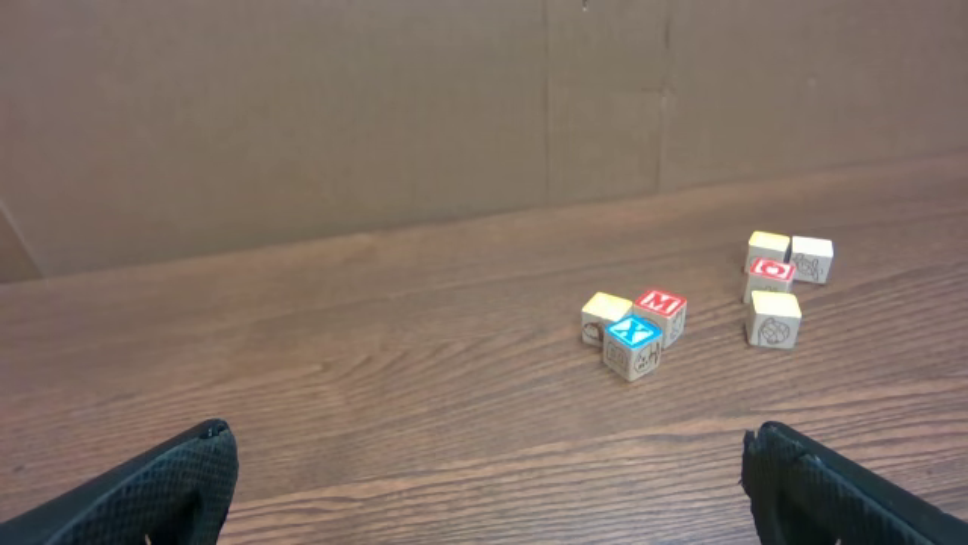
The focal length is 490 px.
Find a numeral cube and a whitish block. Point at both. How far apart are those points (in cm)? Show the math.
Numeral cube: at (772, 273), depth: about 39.5 cm
Whitish block: at (632, 335), depth: about 34.4 cm
Difference across the image: about 13.6 cm
Depth difference = 39.5 - 34.4 = 5.1 cm
Distance = sqrt(difference across the image^2 + depth difference^2) = sqrt(13.6^2 + 5.1^2) = 14.5 cm
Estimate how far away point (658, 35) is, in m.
0.559
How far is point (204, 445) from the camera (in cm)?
7.8
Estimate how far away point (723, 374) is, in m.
0.344
